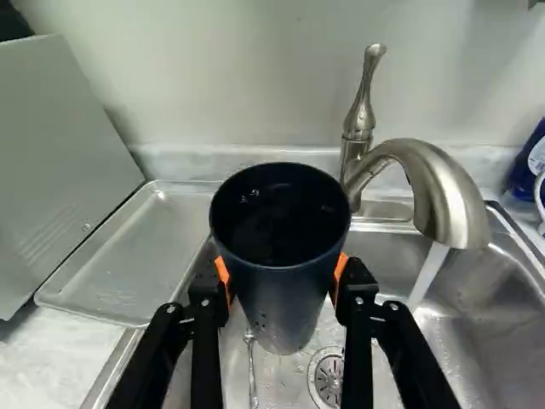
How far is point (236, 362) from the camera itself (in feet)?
1.370

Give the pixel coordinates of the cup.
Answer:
[284,293]

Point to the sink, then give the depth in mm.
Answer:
(490,340), 340 mm

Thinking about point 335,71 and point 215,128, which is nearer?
point 335,71

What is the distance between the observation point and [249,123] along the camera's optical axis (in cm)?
44.0

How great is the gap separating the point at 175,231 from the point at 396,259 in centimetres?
45.7

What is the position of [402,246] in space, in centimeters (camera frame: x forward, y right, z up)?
(39.7, 23.8, -6.6)

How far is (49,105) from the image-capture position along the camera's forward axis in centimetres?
30.4

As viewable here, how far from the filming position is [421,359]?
91 mm

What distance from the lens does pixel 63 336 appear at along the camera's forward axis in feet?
0.917

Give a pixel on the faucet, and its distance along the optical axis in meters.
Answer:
(430, 184), 0.164 meters

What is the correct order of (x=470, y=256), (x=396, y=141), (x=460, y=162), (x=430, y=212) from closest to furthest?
(x=430, y=212), (x=396, y=141), (x=470, y=256), (x=460, y=162)

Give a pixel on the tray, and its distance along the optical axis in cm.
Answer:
[141,261], 37.1 cm

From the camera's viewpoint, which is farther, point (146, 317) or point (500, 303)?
point (500, 303)

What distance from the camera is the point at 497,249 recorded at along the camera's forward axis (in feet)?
1.108

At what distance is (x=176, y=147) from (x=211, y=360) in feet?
1.669

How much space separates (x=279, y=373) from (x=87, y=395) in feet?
1.016

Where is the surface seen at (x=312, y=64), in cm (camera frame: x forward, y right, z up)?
(35.2, 5.5, 25.9)

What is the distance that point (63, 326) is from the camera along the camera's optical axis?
29.0cm

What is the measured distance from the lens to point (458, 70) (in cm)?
32.6

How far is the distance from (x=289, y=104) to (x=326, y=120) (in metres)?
0.080
